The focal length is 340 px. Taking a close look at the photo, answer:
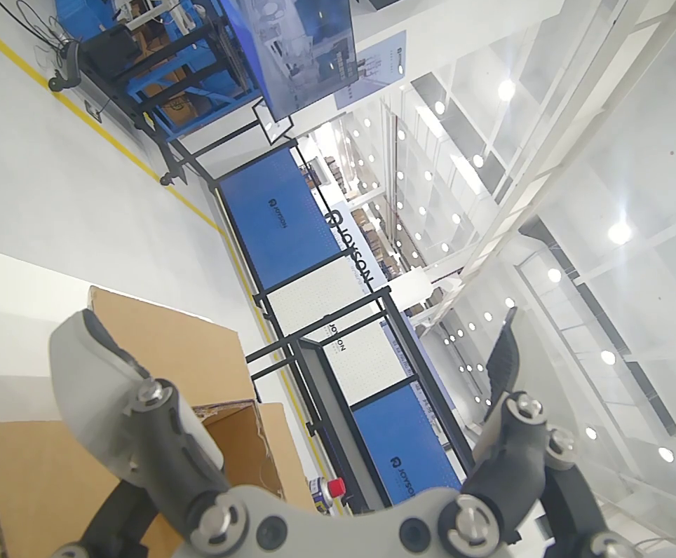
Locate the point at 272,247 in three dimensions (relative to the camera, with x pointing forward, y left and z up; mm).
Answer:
(3598, 694, 328)

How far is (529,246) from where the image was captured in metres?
5.521

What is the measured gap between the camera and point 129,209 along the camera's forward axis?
203.2 centimetres

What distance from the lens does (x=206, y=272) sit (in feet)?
8.800

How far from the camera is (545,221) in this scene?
529.4 centimetres

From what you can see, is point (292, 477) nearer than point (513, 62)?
Yes

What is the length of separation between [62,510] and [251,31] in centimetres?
267.7

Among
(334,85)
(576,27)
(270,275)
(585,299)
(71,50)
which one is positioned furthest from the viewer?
(585,299)

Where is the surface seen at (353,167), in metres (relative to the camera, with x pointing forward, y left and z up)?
(5.590, -0.249, 1.819)

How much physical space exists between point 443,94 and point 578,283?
3.577 metres

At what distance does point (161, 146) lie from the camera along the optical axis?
2781 mm

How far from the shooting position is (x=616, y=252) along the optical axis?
14.830 ft

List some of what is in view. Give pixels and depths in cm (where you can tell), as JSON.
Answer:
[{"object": "can", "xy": [322, 491]}, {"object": "box", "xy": [161, 356], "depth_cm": 35.4}]

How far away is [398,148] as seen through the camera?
18.213 feet

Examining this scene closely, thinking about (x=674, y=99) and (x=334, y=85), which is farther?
(x=674, y=99)

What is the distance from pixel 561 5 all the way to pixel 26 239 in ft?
17.979

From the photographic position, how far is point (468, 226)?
5712 mm

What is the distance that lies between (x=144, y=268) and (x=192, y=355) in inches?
68.88
